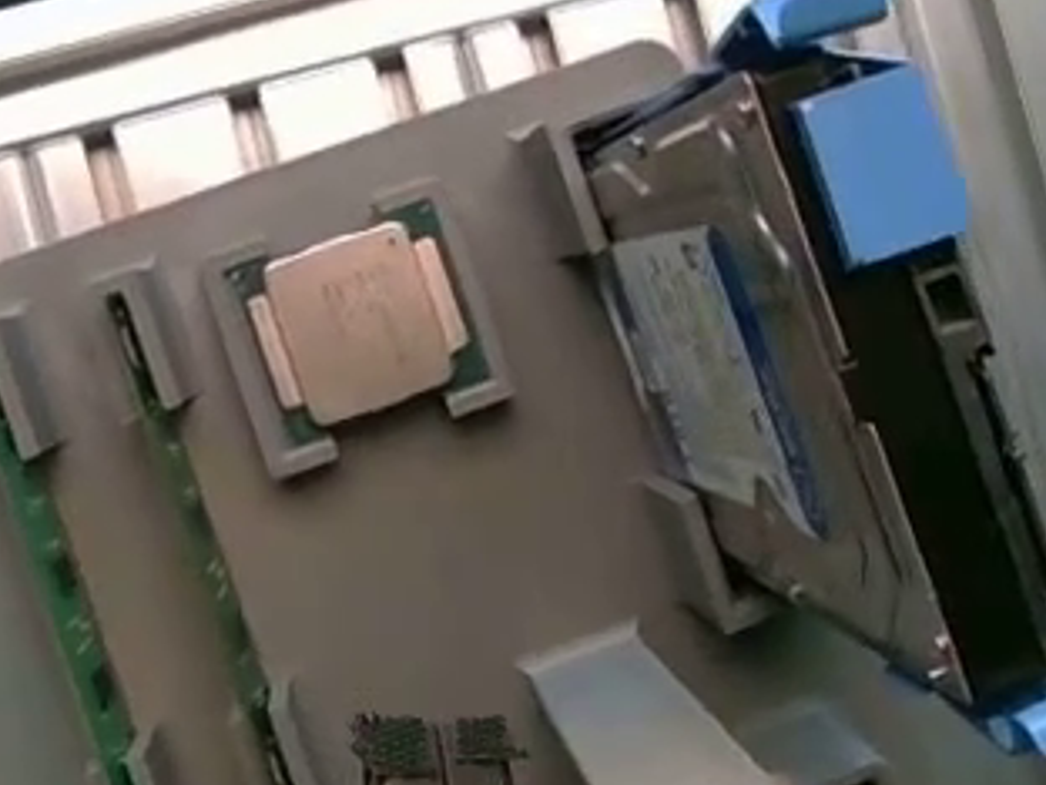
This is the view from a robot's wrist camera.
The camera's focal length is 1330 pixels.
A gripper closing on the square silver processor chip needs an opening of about 4.3cm.
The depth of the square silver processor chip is 32.7cm.
